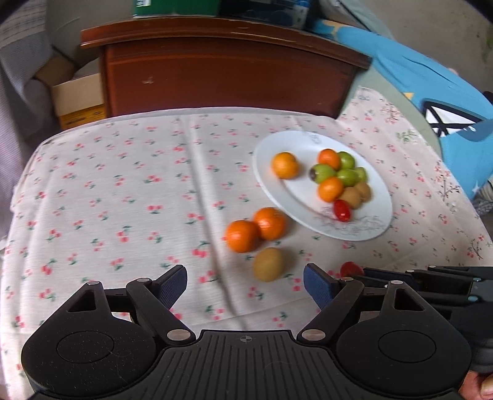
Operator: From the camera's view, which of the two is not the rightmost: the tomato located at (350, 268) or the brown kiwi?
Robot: the brown kiwi
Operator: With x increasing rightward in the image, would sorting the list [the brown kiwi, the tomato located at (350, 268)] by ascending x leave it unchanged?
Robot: yes
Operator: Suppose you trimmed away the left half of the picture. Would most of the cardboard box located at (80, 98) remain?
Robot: no
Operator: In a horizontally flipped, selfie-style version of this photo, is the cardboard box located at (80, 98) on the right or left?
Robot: right
